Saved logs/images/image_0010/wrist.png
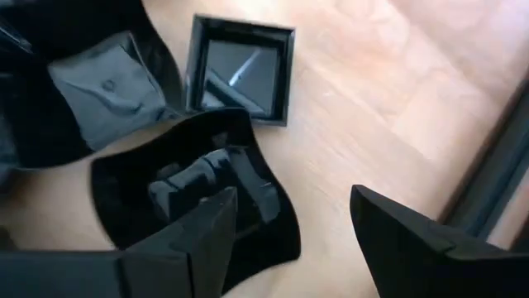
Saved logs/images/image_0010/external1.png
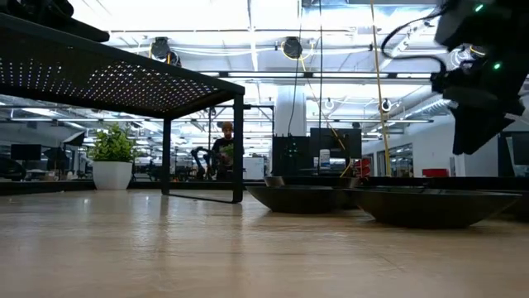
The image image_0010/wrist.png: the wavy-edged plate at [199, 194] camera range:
16 centimeters
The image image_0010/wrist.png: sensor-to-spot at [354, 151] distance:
18 centimeters
